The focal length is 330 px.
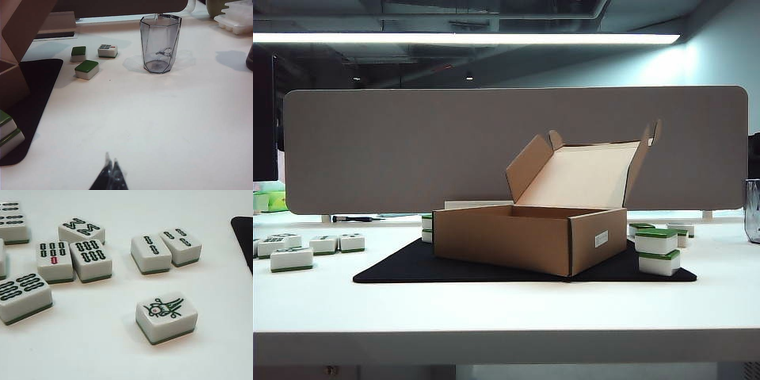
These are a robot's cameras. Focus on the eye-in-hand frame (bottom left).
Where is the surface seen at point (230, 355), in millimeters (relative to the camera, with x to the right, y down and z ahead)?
(84, 57, 262)

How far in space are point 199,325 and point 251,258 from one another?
13.3 cm

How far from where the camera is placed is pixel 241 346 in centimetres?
26.9

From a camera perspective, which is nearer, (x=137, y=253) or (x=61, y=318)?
(x=61, y=318)

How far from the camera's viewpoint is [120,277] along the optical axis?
33.6cm

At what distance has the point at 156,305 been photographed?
0.892 feet

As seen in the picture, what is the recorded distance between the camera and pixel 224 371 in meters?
0.249

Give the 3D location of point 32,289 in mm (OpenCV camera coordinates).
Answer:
(-80, 4, 282)

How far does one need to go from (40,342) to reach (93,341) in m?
0.042

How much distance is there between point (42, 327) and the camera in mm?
278

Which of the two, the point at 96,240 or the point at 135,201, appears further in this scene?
the point at 135,201

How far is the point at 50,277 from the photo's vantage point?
31.8 centimetres

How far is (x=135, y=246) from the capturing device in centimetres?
35.1

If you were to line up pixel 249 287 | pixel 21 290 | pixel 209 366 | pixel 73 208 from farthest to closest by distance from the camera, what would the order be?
pixel 73 208 > pixel 249 287 > pixel 21 290 > pixel 209 366

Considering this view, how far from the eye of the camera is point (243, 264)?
1.198ft

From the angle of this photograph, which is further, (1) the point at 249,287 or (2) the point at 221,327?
(1) the point at 249,287

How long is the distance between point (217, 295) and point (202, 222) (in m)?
0.155

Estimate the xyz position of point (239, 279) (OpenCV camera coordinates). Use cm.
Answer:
(11.9, -0.5, 34.2)

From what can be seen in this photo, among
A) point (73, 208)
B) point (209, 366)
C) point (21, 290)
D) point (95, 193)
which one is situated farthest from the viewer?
point (95, 193)

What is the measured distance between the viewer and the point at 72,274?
32.1 centimetres

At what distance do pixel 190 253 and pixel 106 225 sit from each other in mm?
126

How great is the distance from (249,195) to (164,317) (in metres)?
0.352

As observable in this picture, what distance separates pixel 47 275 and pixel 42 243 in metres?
0.041
